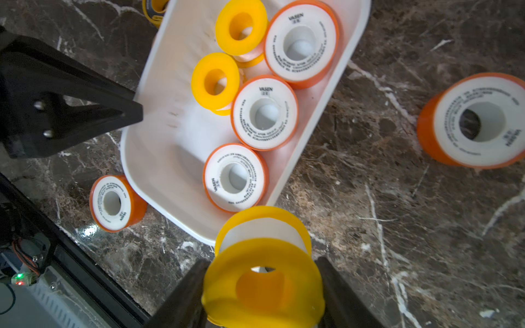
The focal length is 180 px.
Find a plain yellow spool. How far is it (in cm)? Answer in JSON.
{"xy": [264, 289], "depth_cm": 9.2}
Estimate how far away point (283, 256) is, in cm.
7.7
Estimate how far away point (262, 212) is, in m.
0.10
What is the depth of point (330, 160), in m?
0.20
